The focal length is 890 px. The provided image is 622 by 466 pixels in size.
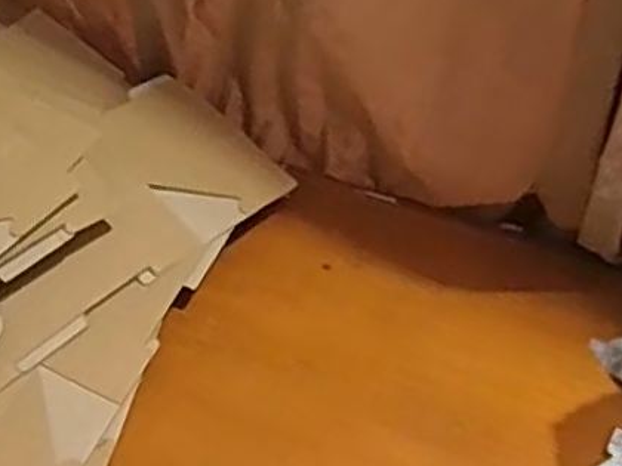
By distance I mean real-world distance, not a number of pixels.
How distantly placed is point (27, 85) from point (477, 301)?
0.454 metres

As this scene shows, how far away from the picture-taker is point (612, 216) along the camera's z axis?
0.788m

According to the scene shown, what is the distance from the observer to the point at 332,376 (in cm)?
76.5

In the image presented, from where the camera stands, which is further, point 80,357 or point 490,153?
point 490,153

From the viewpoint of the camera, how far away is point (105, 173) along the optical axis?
0.784 meters

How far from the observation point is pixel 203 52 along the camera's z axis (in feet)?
3.138

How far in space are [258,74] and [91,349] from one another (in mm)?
353

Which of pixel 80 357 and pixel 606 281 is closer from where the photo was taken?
pixel 80 357

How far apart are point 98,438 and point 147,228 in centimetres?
20.1

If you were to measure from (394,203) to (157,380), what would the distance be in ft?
1.159

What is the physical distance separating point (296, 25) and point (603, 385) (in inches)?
15.78

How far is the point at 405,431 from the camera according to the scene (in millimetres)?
739

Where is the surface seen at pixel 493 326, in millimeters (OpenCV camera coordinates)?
(155, 85, 833)

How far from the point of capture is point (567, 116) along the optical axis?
0.751 metres

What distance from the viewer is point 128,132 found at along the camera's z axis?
84.7 centimetres

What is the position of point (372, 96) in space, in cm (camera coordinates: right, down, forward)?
(4.9, -11.8, 84.0)

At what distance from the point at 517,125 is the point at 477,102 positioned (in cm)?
3.7

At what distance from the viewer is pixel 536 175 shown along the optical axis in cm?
82.1

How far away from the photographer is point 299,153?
38.93 inches

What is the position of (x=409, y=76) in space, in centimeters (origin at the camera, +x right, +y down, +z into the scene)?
(7.7, -13.0, 81.0)
